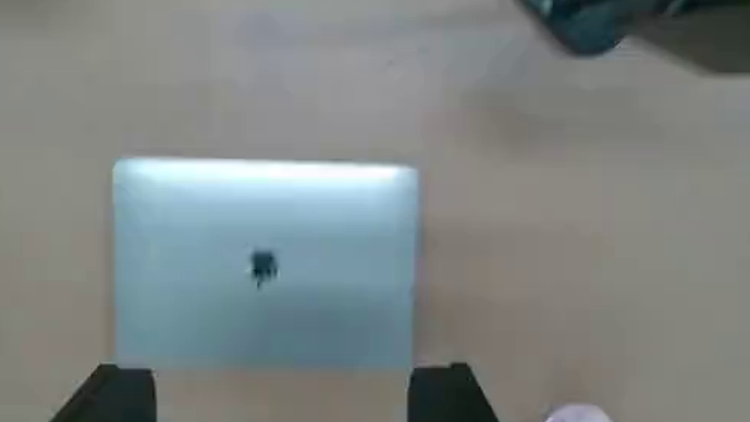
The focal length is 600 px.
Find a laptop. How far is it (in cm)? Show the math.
Location: (254, 264)
Opposite edges: (114, 262), (416, 264)
Size in pixels = sqrt((416 - 114)^2 + (264 - 262)^2) = 302 px
Physical size: about 30.8 cm
Distance from the camera = focal length * physical size / size in pixels = 600 * 30.8 / 302 = 61.2 cm
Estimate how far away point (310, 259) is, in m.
0.604
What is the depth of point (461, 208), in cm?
60.7
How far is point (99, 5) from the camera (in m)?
0.580
